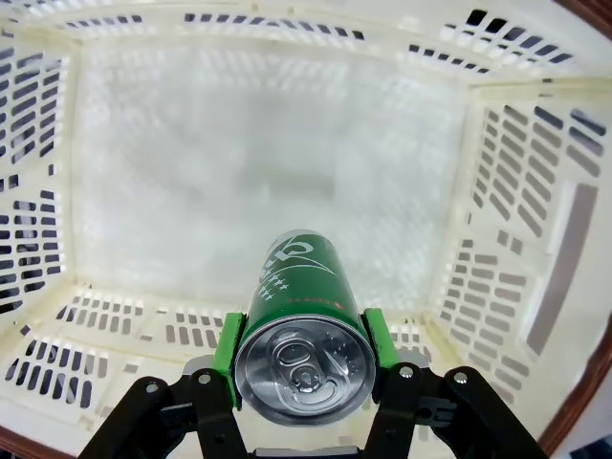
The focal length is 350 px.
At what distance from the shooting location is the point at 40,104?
0.662ft

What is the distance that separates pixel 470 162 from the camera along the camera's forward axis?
0.898 feet

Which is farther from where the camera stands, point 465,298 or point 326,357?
point 465,298

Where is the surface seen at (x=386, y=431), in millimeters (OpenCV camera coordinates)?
(21, 50, 77)

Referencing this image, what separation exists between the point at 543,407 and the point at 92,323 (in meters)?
0.332

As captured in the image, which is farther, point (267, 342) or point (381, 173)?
point (381, 173)

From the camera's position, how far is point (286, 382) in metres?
0.115

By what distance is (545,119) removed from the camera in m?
0.178

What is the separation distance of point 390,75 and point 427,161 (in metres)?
0.081

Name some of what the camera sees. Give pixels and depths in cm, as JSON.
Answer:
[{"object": "slim green metal can", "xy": [298, 277], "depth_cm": 14.2}, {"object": "cream-white slotted plastic basket", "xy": [507, 191], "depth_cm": 22.4}]

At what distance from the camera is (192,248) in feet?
0.974

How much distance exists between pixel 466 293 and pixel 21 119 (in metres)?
0.378

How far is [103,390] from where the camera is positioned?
182 mm

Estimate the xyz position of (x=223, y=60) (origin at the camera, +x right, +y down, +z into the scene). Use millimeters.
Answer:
(-65, -140, 248)

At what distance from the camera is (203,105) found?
0.259 m

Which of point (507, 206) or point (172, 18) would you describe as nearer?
point (172, 18)

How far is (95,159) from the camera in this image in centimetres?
26.4

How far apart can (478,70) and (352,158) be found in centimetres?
12.6
